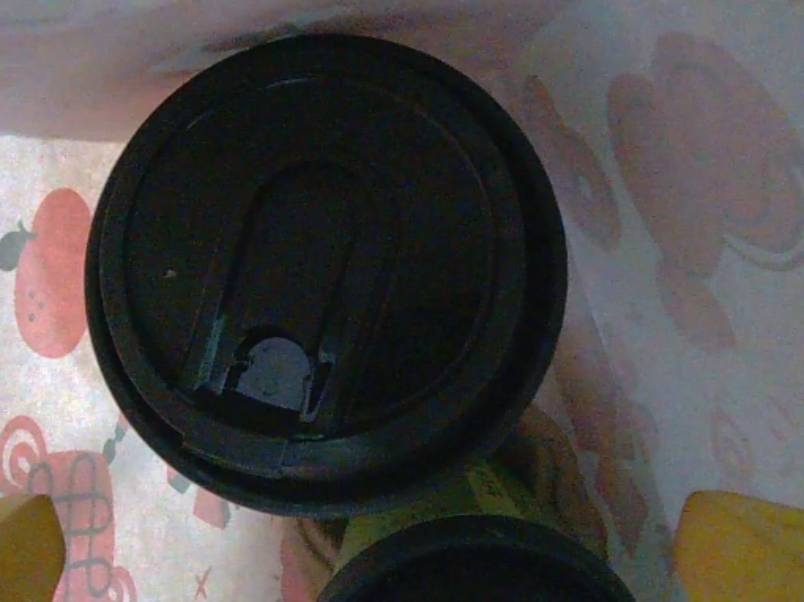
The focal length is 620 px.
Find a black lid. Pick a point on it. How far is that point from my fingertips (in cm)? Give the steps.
Where the fingertips would meet: pixel (367, 525), depth ≈ 9.3 cm
Black lid: pixel (327, 260), depth ≈ 10.0 cm
Forward = object depth - fingertip depth = 10.0 - 9.3 = 0.7 cm
Right of the fingertips ≈ -0.6 cm
Down from the fingertips ≈ -4.0 cm
Total distance = sqrt(forward^2 + right^2 + down^2) = sqrt(0.7^2 + (-0.6)^2 + (-4.0)^2) = 4.1 cm
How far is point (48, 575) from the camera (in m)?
0.092
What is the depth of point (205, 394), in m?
0.098
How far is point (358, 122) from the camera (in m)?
0.102
